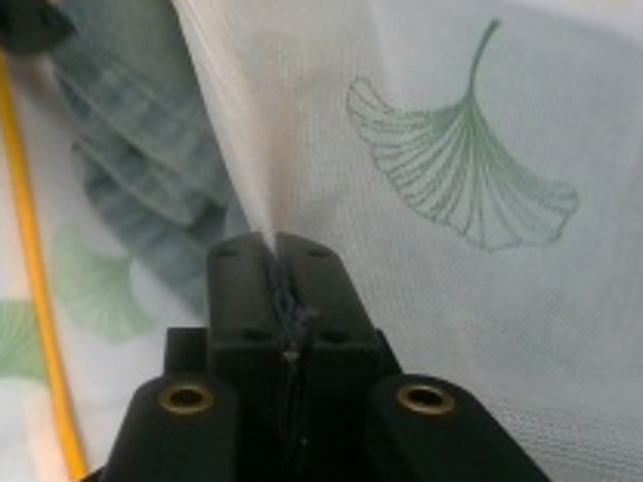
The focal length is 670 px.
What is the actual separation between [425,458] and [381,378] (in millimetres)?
16

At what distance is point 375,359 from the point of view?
8.2 centimetres

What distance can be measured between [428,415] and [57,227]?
0.21 meters

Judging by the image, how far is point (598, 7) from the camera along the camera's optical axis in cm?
38.5

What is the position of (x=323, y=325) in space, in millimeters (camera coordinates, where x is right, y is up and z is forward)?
(0, -11, 84)

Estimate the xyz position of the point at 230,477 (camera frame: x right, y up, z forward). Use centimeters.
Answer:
(-0.8, -2.2, 6.1)

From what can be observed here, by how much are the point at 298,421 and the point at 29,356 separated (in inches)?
6.69

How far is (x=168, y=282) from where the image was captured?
24.7 cm

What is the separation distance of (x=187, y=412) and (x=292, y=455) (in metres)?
0.02

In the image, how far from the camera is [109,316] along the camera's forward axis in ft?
0.77

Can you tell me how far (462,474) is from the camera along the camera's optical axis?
64 mm

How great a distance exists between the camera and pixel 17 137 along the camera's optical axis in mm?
272

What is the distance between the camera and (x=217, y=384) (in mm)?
75

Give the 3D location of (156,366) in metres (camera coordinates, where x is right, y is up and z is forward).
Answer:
(-0.058, -0.044, 0.228)

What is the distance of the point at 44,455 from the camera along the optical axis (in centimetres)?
20.4

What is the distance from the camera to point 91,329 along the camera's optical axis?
0.23 meters

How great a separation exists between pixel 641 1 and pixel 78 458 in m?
0.36
